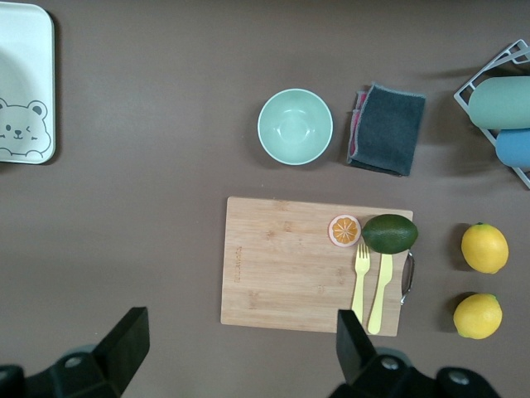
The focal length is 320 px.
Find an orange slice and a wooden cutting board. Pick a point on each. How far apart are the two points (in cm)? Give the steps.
Orange slice: pixel (344, 227), depth: about 56.8 cm
Wooden cutting board: pixel (287, 279), depth: about 58.5 cm
Gap in the image plane: about 13.9 cm
Depth gap = 58.5 - 56.8 = 1.7 cm
Straight-line distance = sqrt(gap in the image plane^2 + depth gap^2) = sqrt(13.9^2 + 1.7^2) = 14.0 cm
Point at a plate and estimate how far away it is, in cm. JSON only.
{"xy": [26, 25], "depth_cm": 55.0}
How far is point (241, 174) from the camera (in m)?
0.58
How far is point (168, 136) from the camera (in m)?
0.57
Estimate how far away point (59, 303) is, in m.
0.61
